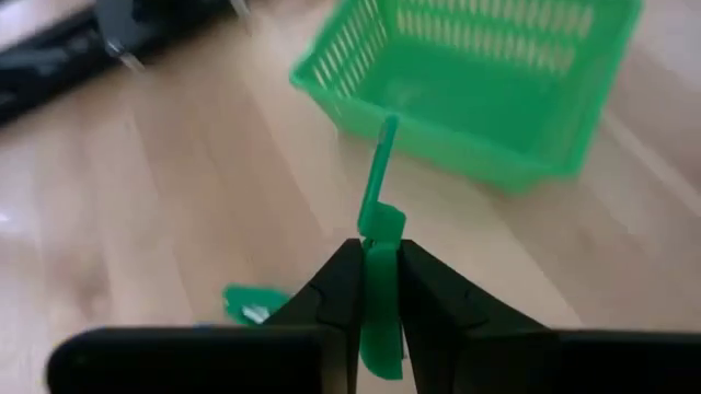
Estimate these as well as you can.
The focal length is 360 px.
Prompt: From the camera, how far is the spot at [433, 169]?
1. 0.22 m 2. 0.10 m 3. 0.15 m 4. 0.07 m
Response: 1. 0.22 m

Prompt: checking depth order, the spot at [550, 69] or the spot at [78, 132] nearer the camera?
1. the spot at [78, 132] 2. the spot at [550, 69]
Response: 2. the spot at [550, 69]

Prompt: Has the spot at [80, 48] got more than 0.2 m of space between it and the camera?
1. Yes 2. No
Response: 1. Yes

